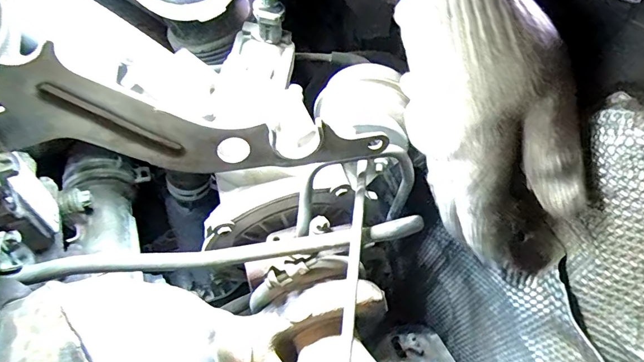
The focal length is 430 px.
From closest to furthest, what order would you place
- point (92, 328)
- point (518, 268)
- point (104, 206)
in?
1. point (92, 328)
2. point (518, 268)
3. point (104, 206)

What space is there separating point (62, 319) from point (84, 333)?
0.013 m

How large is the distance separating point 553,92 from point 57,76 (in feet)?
0.735

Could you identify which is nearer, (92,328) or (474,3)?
(92,328)

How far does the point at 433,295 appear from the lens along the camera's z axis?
0.432 m

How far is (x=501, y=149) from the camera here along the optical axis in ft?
0.740

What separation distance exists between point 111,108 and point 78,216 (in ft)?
0.505

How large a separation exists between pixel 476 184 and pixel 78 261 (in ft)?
0.721

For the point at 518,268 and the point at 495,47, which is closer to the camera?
the point at 495,47

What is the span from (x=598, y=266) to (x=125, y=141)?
0.837ft

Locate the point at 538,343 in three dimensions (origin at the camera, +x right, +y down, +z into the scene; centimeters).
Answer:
(14.3, 10.8, 28.3)

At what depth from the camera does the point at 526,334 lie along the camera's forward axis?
293mm

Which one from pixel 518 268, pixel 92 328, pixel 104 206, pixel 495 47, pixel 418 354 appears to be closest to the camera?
pixel 92 328

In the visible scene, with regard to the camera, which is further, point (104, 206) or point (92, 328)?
point (104, 206)

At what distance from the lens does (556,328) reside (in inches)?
10.17

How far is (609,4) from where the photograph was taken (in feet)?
0.708

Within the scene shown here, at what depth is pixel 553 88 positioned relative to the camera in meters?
0.210

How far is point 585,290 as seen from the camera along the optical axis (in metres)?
0.242

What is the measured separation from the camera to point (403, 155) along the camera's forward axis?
0.273 m

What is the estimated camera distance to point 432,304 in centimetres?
43.8

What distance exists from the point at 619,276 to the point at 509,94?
4.30 inches

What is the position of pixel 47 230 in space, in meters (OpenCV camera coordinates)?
(-0.161, 0.029, 0.248)

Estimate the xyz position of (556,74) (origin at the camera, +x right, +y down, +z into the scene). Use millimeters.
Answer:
(113, -52, 210)
